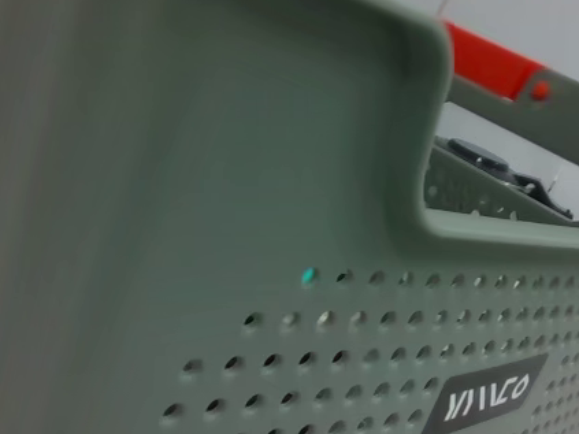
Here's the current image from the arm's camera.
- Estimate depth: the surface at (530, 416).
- 27.9 cm or so.
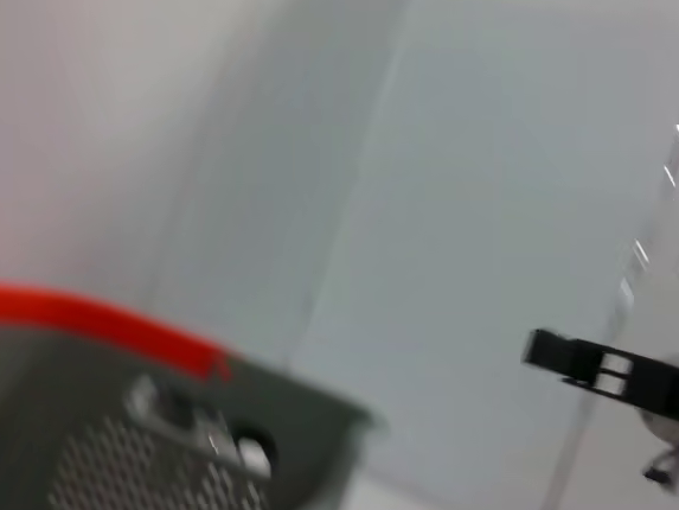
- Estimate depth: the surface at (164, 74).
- 57.5 cm or so.
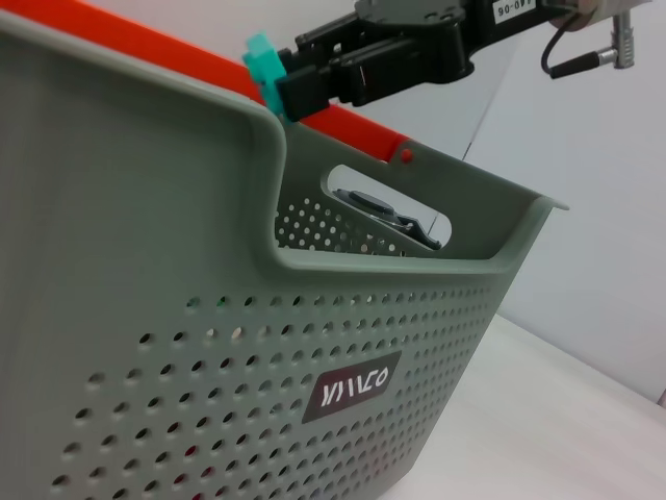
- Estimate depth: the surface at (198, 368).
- 17.8 cm or so.
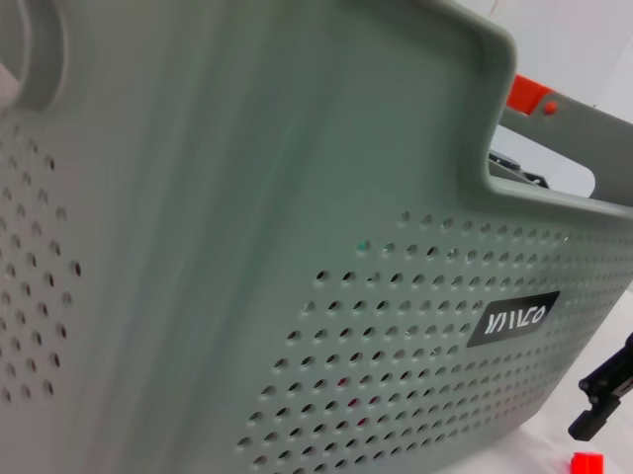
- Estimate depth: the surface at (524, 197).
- 18.2 cm or so.
